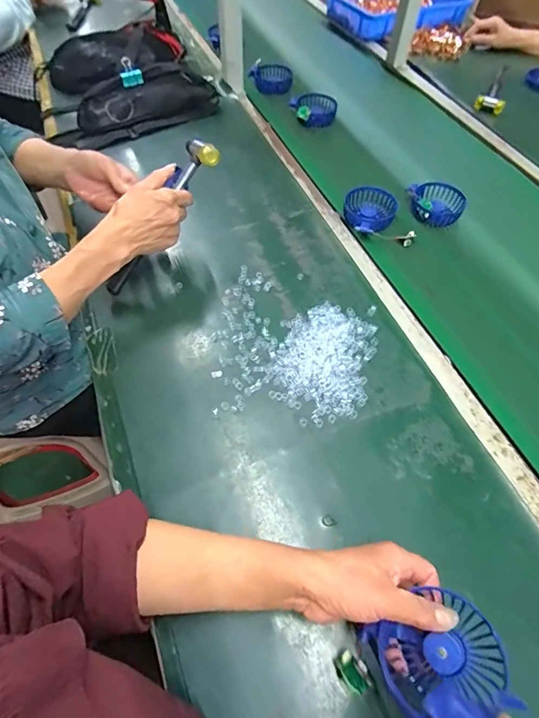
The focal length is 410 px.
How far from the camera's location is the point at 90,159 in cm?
59.6

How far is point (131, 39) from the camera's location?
93.7 cm

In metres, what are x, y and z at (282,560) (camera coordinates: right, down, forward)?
(0.011, 0.168, 0.338)

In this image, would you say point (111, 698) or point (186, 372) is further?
point (186, 372)

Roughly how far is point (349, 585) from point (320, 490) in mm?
140

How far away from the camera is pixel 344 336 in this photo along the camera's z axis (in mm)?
557

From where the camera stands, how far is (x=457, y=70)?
1.058 metres

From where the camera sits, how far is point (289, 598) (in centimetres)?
33.5

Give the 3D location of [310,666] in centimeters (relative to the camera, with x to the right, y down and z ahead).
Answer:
(3.7, 28.0, 37.0)

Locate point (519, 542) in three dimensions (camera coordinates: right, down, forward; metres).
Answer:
(0.261, 0.192, 0.425)

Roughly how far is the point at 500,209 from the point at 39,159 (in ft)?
2.840

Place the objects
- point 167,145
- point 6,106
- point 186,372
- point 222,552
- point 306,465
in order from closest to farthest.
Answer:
point 222,552 < point 306,465 < point 186,372 < point 167,145 < point 6,106

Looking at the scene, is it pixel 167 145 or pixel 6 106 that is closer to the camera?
pixel 167 145

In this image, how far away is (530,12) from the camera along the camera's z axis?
1.569 meters

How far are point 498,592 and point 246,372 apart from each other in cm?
36.2

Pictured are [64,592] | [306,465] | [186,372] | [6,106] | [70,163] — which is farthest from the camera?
[6,106]

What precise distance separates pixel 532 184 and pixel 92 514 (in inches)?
36.70

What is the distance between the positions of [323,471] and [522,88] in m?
1.075

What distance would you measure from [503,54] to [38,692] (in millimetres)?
1561

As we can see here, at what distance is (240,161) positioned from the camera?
0.800 m

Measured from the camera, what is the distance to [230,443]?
48.6 centimetres

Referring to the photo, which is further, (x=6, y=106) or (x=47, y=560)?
(x=6, y=106)

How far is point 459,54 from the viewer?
1.066 meters
